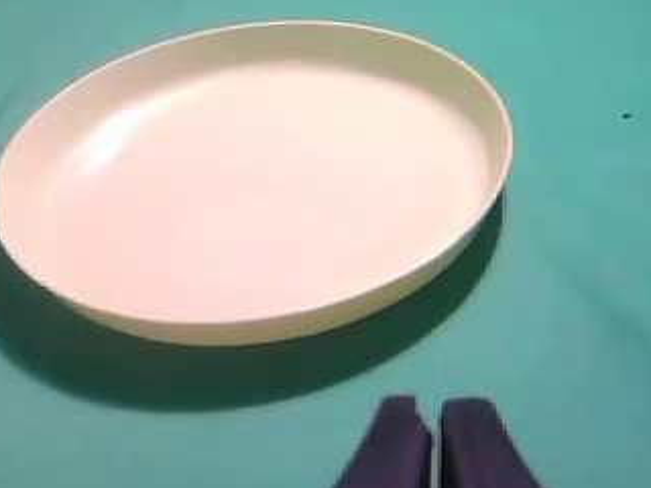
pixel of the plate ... <253, 179>
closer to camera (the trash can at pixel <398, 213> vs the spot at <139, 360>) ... Not in the image
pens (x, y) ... Pens not found
